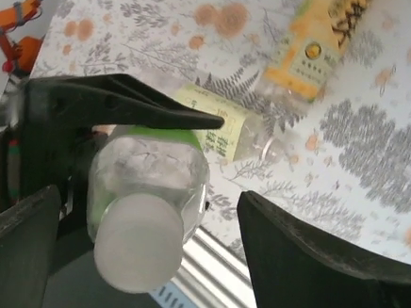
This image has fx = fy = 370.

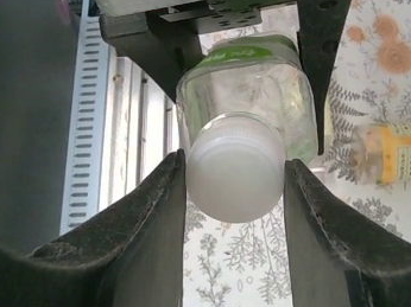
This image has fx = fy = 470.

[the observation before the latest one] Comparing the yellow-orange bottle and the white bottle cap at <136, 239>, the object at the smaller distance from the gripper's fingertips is the white bottle cap.
